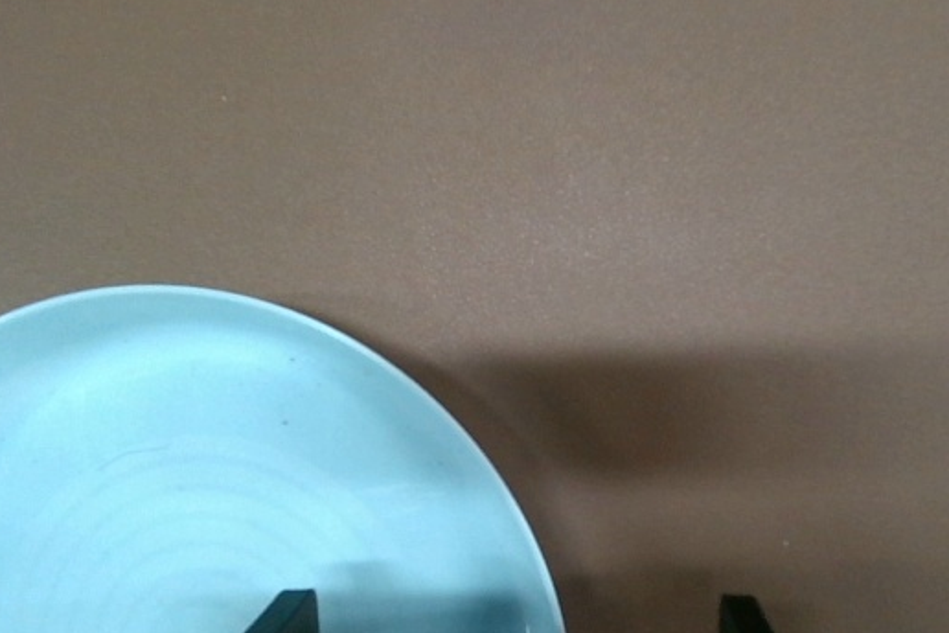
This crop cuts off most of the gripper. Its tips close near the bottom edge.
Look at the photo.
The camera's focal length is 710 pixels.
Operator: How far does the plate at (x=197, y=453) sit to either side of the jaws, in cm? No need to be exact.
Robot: 8 centimeters left to line up with the plate at (x=197, y=453).
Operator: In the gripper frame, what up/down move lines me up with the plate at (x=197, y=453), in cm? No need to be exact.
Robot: The TCP, moving up or down in the tool frame to center on the plate at (x=197, y=453), needs to go 4 centimeters up.
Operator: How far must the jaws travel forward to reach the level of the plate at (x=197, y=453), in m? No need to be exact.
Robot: Something like 0.01 meters.
